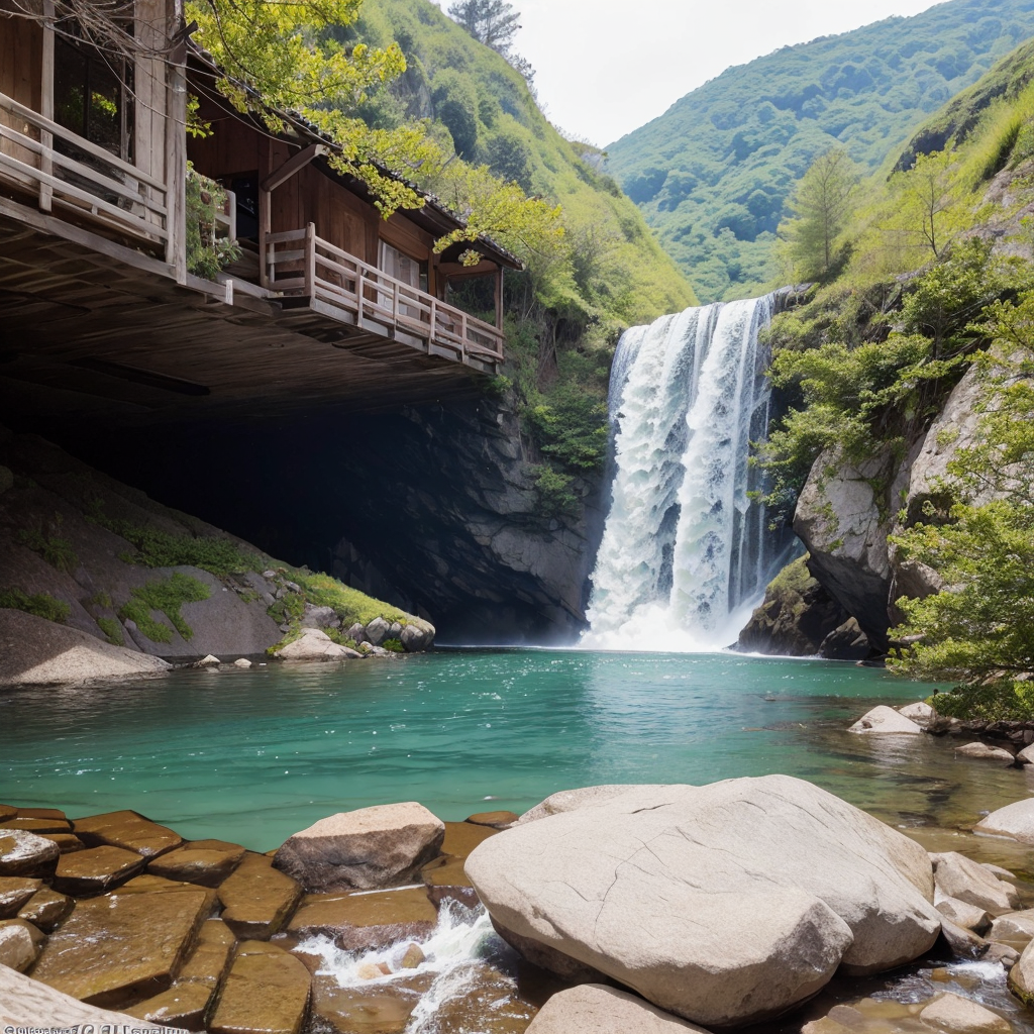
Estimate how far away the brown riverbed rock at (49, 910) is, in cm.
410.5
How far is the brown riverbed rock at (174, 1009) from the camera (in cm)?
340.0
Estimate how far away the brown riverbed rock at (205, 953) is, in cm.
384.8
